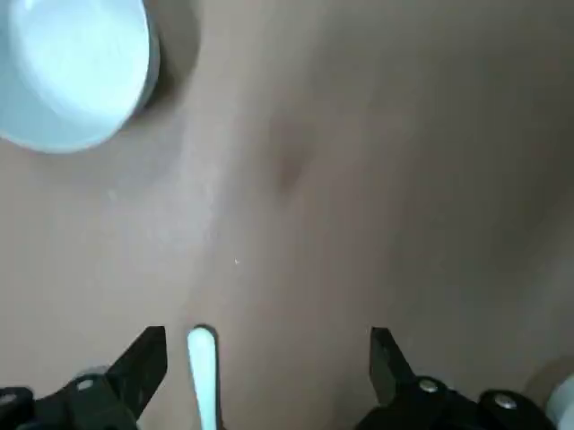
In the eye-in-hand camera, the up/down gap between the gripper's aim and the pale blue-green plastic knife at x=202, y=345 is 0.06 m down.
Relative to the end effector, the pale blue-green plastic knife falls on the left.
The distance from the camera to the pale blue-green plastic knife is 0.28 m.
